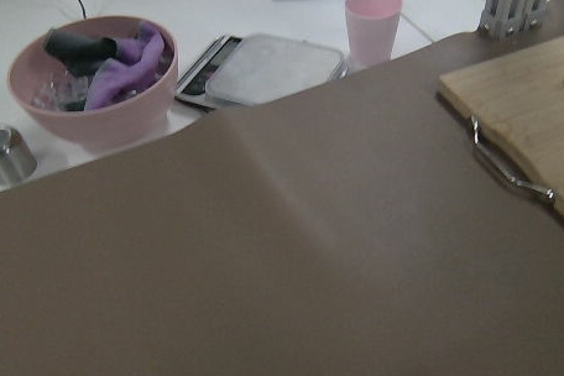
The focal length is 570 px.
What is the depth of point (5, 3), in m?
0.963
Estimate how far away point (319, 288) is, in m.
0.447
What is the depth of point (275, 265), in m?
0.463
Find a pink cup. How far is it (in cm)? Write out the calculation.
Position in the image: (374, 8)
Opposite edges: (348, 27), (396, 27)
Span in the image = 396 − 348 = 48 px
Real span ≈ 6.1 cm
Distance = focal length × real span ÷ span in the image = 570 × 6.1 ÷ 48 = 72.4 cm
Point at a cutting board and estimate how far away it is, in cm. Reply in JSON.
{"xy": [520, 100], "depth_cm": 54.6}
